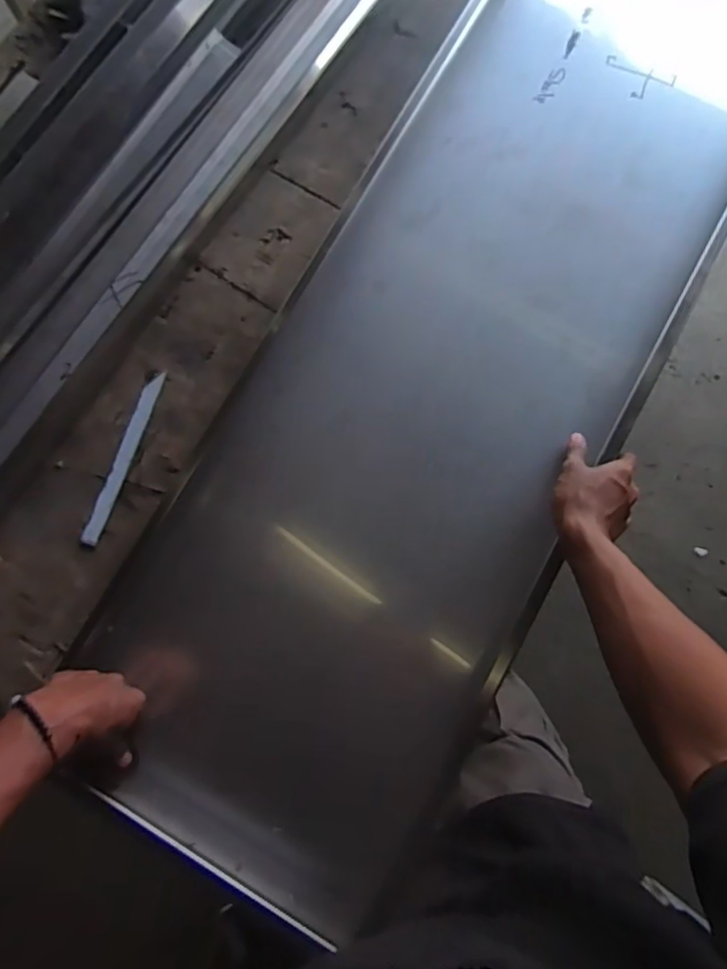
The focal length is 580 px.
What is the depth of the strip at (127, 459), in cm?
68.5
